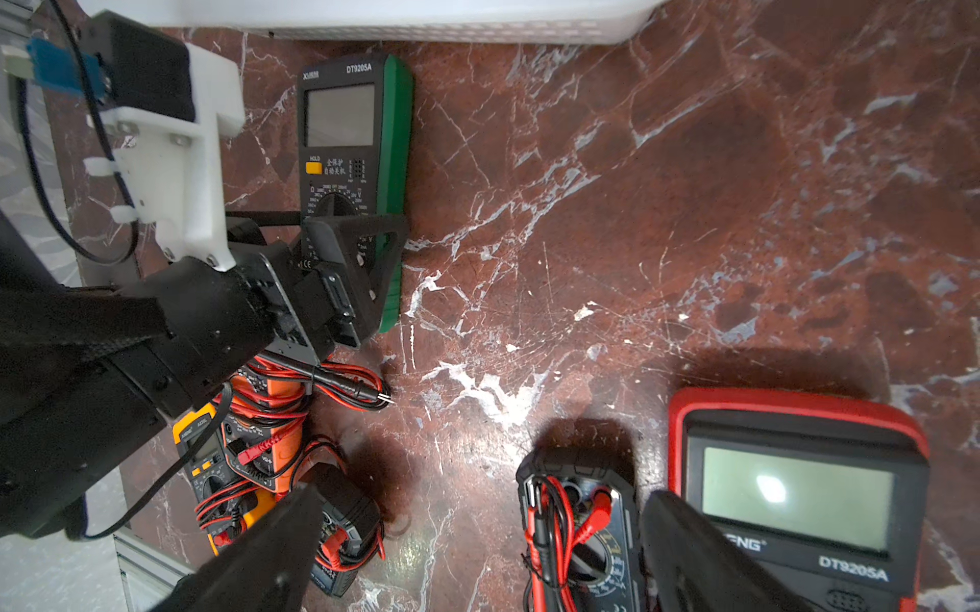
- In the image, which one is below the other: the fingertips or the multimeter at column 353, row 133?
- the fingertips
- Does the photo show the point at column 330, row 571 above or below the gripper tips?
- below
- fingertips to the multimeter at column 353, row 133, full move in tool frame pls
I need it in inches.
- 3 inches to the left, 3 inches up and 7 inches forward
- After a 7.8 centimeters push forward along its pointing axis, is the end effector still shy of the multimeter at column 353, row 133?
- yep
